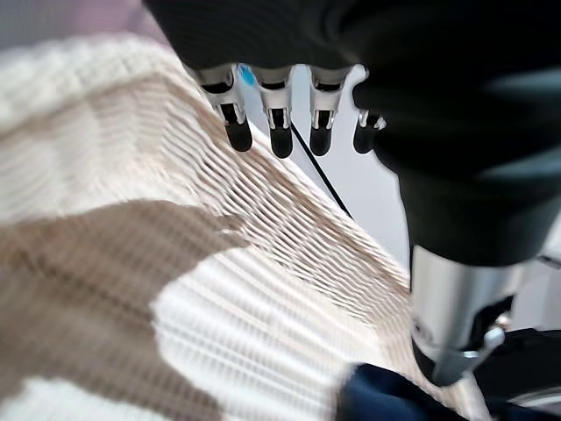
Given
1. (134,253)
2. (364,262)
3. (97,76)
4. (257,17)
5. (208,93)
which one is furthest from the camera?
(364,262)

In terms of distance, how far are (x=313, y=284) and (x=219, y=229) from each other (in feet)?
0.349

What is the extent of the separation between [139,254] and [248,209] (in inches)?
3.25

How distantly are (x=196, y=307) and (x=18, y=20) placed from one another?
0.225m

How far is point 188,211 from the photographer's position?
20.5 cm

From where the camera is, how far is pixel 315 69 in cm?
10.2

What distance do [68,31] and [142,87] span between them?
11.0 cm

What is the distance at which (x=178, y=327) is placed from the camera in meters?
0.165

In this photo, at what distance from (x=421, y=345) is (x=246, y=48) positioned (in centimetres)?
9.5

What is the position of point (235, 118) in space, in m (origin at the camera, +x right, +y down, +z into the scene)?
(-0.024, -0.051, 0.129)

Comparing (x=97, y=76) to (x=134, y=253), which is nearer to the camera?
(x=97, y=76)

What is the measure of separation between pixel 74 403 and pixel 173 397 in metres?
0.045

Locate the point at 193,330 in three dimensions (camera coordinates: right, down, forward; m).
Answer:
(-0.057, 0.064, 0.169)

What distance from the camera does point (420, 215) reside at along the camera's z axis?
6.1 cm

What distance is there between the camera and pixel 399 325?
296mm

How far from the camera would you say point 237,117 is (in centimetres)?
12.9

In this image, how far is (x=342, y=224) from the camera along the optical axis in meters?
0.231

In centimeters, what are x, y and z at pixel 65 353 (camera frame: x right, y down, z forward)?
(-10.4, 6.0, 12.9)

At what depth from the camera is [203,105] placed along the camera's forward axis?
17.4 centimetres

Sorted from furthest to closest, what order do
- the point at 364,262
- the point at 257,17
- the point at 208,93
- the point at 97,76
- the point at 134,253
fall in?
the point at 364,262 > the point at 134,253 > the point at 97,76 > the point at 208,93 > the point at 257,17

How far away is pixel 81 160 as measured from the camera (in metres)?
0.152

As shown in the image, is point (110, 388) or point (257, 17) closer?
point (257, 17)

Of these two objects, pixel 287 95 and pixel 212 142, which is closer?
pixel 287 95
